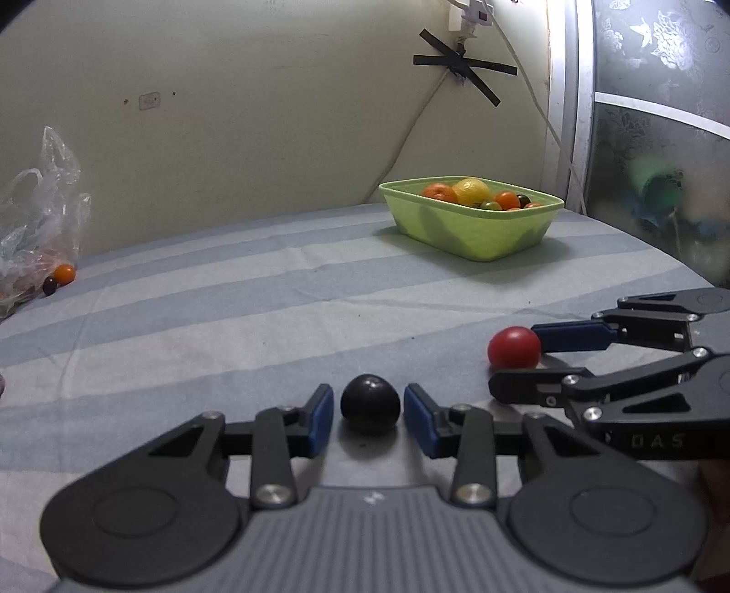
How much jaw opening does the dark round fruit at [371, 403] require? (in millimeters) That'd be about 26 mm.
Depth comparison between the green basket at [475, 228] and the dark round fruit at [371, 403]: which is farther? The green basket is more distant.
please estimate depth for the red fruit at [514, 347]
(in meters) About 0.168 m from the camera.
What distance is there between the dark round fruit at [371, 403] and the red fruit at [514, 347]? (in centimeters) Estimated: 8.3 cm.
